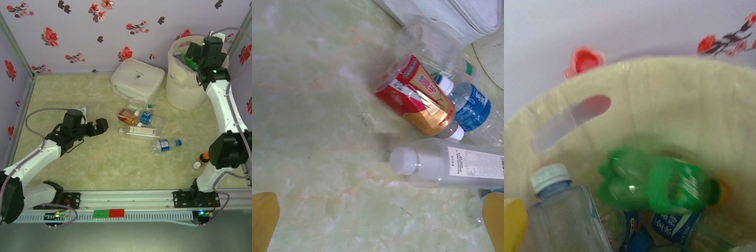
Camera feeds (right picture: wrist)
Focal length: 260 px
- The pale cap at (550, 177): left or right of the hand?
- left
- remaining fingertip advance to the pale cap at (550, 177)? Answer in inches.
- 4.7 inches
